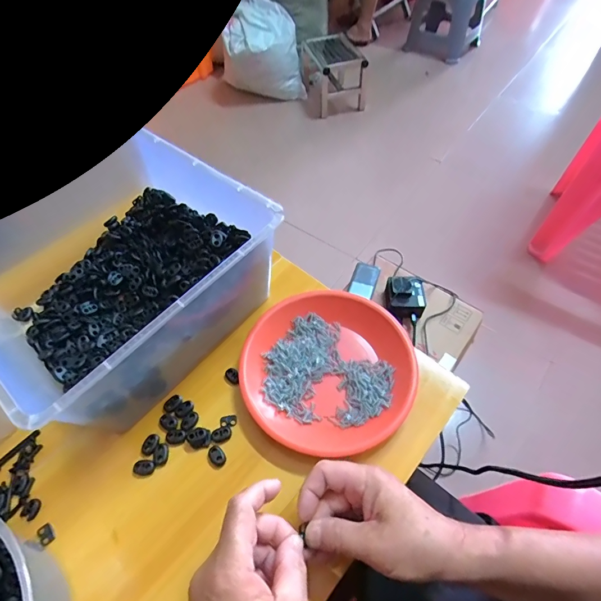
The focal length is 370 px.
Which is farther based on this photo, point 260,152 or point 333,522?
point 260,152

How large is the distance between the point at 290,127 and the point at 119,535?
6.652ft

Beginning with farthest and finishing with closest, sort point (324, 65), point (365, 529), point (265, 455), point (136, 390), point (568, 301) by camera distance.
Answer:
point (324, 65) → point (568, 301) → point (136, 390) → point (265, 455) → point (365, 529)

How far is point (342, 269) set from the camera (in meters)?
1.218

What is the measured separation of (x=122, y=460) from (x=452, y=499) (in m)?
0.394

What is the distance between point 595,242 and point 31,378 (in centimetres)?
141.0

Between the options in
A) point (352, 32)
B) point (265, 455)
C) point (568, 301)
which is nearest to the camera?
point (265, 455)

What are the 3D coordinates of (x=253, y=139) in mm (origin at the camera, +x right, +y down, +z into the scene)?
(-279, -946, 2195)

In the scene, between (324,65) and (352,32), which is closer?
(324,65)

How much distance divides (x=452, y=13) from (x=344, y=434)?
2286mm

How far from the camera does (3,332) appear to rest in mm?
434

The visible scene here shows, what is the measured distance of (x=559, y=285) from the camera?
42.29 inches

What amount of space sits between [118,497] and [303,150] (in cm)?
205.5

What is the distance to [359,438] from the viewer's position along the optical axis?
38.2 centimetres

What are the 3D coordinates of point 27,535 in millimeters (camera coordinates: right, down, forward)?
(-261, 224, 356)

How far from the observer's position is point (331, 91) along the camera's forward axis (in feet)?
5.210

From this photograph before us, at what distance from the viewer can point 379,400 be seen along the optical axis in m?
0.405

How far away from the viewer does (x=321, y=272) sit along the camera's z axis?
1249 millimetres

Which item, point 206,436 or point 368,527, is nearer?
point 368,527

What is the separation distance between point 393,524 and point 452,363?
0.508m

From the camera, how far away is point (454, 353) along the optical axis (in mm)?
751

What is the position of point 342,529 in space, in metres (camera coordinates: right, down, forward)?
(0.033, 0.182, 0.297)

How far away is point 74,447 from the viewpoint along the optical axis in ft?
1.342
